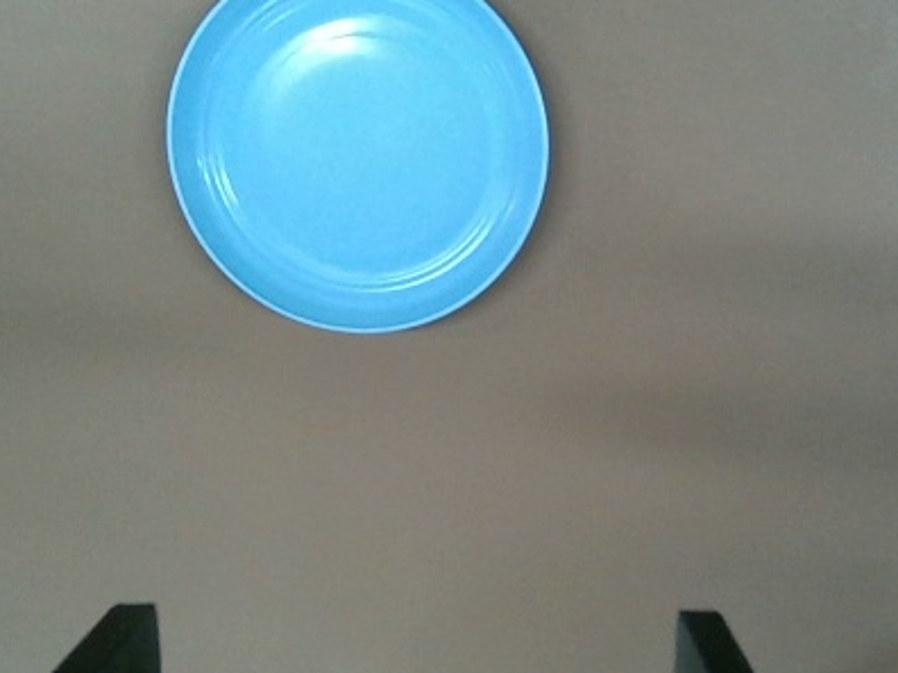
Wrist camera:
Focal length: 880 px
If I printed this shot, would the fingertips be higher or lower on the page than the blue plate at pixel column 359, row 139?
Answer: Lower.
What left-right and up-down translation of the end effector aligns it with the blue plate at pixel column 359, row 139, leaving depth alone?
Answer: Left: 5.3 cm, up: 11.5 cm.
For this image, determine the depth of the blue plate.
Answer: Approx. 46.8 cm.
